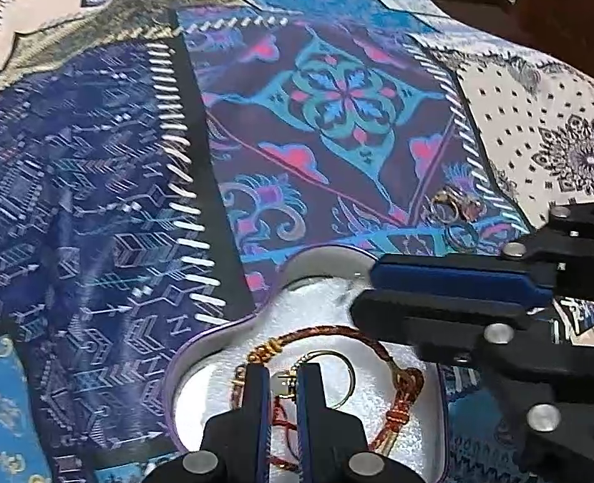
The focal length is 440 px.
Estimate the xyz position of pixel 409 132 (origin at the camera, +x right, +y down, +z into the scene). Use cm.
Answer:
(7.3, -7.2, 27.6)

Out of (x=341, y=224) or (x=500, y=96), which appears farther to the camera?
(x=500, y=96)

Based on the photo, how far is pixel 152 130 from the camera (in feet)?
0.742

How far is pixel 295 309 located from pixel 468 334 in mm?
71

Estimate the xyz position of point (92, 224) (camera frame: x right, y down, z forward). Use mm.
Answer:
(-96, -9, 191)

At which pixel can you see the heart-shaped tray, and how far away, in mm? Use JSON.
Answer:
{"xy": [214, 340], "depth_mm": 152}

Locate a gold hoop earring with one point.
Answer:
(333, 376)

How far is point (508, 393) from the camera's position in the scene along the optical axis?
90 mm

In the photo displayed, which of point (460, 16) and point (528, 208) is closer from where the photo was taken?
point (528, 208)

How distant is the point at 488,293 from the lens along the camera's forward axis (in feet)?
0.402

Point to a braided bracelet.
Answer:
(357,340)

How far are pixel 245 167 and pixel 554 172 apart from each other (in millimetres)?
248

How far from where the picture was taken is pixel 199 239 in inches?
7.96

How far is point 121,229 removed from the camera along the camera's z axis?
0.635 ft

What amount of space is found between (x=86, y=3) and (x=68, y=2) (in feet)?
0.079

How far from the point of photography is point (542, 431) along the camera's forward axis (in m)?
0.076

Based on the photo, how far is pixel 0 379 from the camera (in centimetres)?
18.6

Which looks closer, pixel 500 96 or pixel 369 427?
pixel 369 427

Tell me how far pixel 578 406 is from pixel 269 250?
0.152 meters

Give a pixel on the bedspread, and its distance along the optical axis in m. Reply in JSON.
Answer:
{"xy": [56, 236], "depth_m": 0.187}

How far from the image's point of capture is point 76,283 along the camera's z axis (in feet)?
0.581
